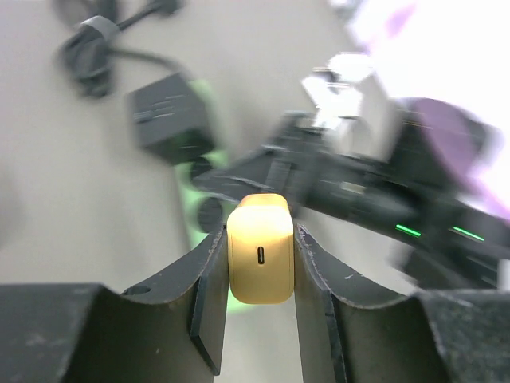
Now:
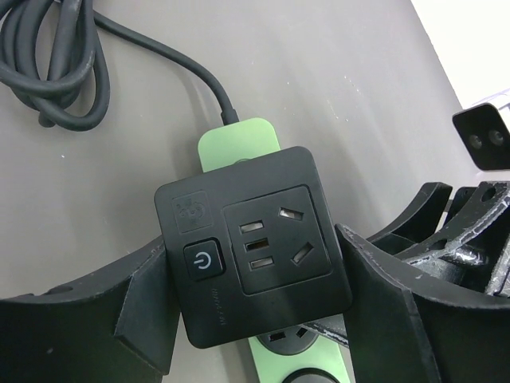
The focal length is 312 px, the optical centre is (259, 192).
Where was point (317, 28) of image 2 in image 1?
[260, 47]
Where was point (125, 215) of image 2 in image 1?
[125, 140]
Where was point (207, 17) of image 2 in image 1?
[181, 45]
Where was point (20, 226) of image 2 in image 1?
[77, 139]
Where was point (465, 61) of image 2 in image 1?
[400, 64]
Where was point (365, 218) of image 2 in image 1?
hidden
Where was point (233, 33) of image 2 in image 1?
[197, 53]
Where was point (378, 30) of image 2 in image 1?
[315, 46]
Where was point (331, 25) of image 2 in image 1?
[272, 44]
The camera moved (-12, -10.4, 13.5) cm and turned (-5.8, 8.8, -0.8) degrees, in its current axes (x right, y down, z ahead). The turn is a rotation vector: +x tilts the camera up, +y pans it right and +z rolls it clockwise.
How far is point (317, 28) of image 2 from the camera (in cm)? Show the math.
In image 1: (260, 47)
Lens distortion: small
Without the rotation = (260, 47) rotated by (5.8, -8.8, 0.8) degrees = (213, 4)
Parallax in x = 213 - 317 = -104 px
Pixels from centre = 213 - 259 = -46 px
Depth = (focal length * move right - pixels from centre * move ahead) / parallax = (312 * (-12) - (-46) * 13.5) / (-104) = (-3744 - (-621)) / (-104) = -3123 / (-104) = 30.0 cm
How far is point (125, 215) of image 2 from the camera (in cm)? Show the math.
In image 1: (125, 140)
Lens distortion: small
Without the rotation = (125, 140) rotated by (5.8, -8.8, 0.8) degrees = (61, 98)
Parallax in y = 98 - 215 = -117 px
Pixels from centre = 98 - 192 = -94 px
Depth = (focal length * move down - pixels from centre * move ahead) / parallax = (312 * (-10.4) - (-94) * 13.5) / (-117) = (-3244.8 - (-1269)) / (-117) = -1975.8 / (-117) = 16.9 cm
